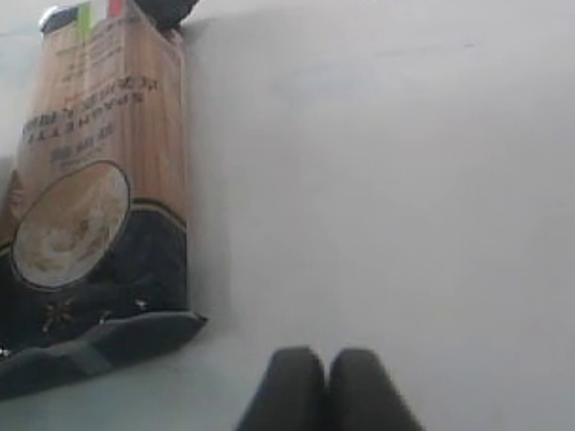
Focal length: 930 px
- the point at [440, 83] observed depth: 44.6 centimeters
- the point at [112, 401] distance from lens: 33.9 centimeters
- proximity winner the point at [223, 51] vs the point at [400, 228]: the point at [400, 228]
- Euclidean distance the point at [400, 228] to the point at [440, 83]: 10.4 centimeters
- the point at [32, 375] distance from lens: 33.8 centimeters
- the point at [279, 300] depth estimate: 35.8 centimeters
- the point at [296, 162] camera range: 42.3 centimeters
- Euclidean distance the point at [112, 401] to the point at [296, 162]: 14.1 centimeters
